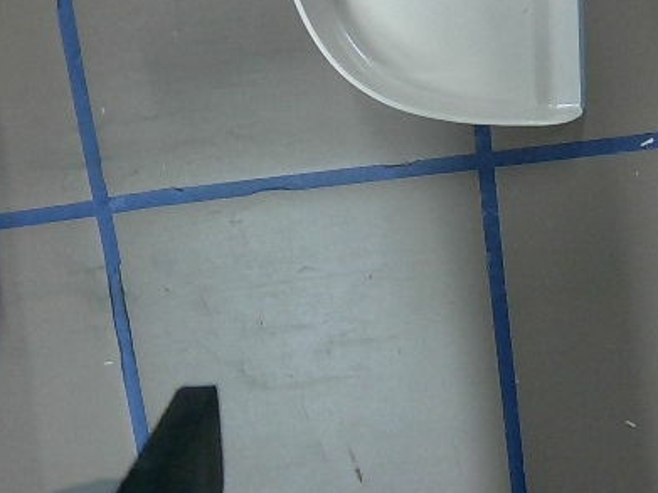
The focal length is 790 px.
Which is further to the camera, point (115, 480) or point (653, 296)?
point (115, 480)

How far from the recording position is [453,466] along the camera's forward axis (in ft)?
1.67

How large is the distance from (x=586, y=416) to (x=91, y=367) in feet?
1.04

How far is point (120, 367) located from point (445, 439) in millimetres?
213

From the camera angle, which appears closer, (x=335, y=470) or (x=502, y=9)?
(x=502, y=9)

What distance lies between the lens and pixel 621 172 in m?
0.46

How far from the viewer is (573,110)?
44.5 centimetres

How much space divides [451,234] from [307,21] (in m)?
0.16

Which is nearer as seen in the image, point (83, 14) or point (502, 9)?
point (502, 9)

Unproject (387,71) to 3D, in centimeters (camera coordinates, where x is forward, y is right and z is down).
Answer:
(46.3, 3.5, -10.5)

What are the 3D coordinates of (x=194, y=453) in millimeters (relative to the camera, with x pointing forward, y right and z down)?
(129, -21, 33)

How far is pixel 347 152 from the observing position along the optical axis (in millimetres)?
478

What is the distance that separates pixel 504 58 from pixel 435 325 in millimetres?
170

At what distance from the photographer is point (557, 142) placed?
0.46 m

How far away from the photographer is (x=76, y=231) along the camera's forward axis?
0.51 m

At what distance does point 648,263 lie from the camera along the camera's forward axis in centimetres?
46.9

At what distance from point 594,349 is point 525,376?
0.152ft

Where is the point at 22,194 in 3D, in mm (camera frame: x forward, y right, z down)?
(508, -190, -33)

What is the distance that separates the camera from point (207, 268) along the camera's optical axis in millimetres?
503

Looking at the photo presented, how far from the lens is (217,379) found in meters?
0.52

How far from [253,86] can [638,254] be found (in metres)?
0.26

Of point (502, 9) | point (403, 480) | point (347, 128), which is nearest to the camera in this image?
point (502, 9)

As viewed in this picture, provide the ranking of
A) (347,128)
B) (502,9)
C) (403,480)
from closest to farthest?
(502,9)
(347,128)
(403,480)
